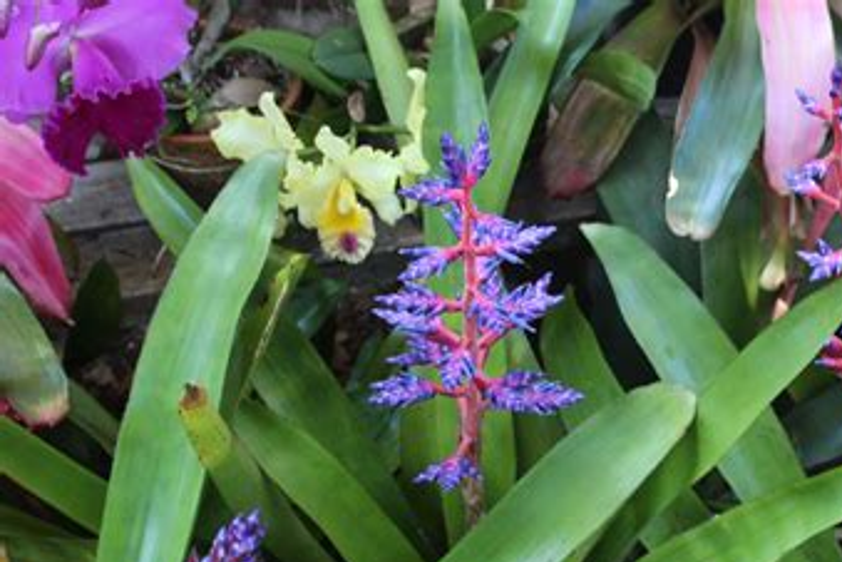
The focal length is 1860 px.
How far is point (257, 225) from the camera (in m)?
1.096
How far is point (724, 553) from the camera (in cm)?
105.5
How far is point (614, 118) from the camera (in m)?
1.339
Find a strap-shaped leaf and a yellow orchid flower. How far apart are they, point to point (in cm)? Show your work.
Strap-shaped leaf: pixel (701, 369), depth ≈ 116.1 cm
Yellow orchid flower: pixel (334, 172), depth ≈ 124.3 cm
Offset across the image ≈ 27.4 cm
Depth offset = 124.3 − 116.1 = 8.2 cm
Straight-line distance = √(offset across the image² + depth offset²) = √(27.4² + 8.2²) = 28.6 cm
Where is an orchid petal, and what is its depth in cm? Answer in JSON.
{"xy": [105, 120], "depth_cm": 112.7}
